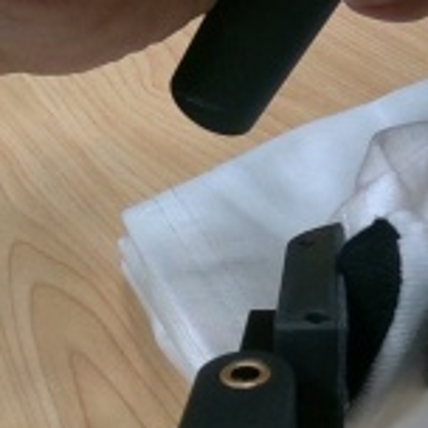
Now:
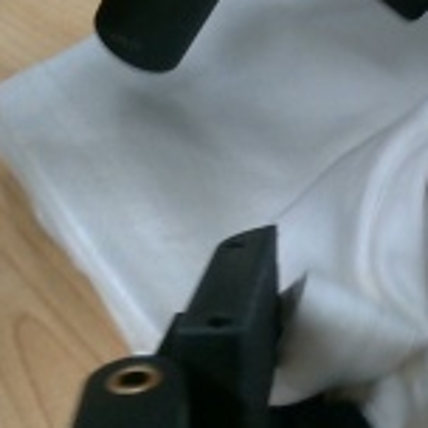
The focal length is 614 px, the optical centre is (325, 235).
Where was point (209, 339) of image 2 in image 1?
on the gripper
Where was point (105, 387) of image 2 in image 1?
on the gripper
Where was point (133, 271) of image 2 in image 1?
out of view
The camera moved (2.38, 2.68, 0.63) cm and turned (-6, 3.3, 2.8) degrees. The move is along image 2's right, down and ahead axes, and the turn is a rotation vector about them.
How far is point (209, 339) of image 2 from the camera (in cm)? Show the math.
In image 1: it moves with the camera, so can't triangulate
Depth by eye: about 7.0 cm
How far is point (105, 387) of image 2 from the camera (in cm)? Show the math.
In image 1: it moves with the camera, so can't triangulate
Depth by eye: about 6.6 cm
